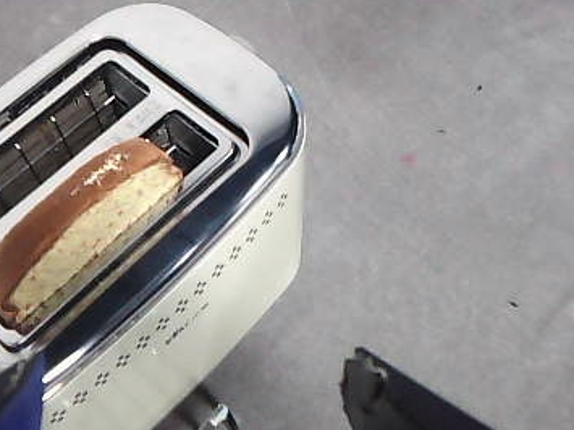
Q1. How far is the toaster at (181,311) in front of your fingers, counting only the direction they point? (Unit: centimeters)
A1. 22.3

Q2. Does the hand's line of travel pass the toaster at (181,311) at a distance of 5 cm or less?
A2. no

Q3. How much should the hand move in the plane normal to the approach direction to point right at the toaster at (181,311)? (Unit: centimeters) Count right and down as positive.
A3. [-0.7, 10.1]

